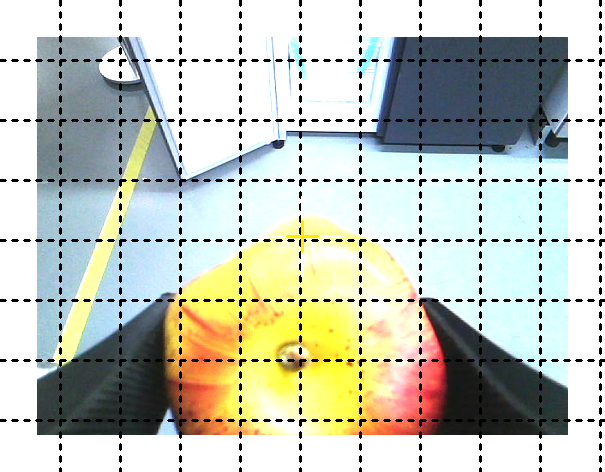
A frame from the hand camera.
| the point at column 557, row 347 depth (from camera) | 1095 mm |
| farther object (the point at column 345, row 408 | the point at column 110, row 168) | The point at column 110, row 168 |
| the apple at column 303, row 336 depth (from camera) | 96 mm |
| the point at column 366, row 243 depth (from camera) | 104 mm |
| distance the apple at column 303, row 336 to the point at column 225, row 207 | 1303 mm |
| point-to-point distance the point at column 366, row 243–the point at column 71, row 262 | 1368 mm |
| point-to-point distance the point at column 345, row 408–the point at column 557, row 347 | 1242 mm |
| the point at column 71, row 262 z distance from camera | 1262 mm |
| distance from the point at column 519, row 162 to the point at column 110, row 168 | 1466 mm |
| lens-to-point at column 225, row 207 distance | 1371 mm |
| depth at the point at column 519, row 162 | 1472 mm |
